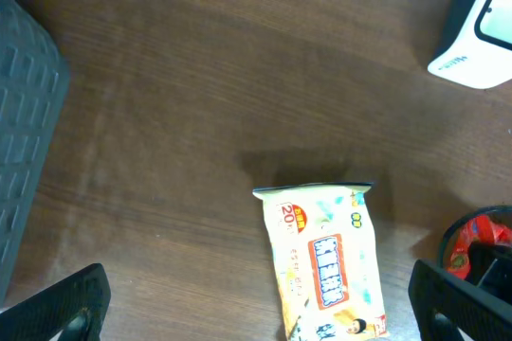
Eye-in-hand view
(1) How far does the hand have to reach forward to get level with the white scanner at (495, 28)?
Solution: 29cm
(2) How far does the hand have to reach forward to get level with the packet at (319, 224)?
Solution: 21cm
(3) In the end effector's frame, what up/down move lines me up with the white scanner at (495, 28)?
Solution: up: 7cm
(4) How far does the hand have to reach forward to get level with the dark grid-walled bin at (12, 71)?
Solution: 18cm
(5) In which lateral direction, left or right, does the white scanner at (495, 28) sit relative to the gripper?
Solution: right
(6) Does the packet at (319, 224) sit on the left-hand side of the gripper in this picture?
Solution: no
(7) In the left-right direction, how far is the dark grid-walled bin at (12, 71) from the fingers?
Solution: left: 19cm
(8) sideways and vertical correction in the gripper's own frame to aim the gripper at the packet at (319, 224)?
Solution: right: 6cm, down: 13cm
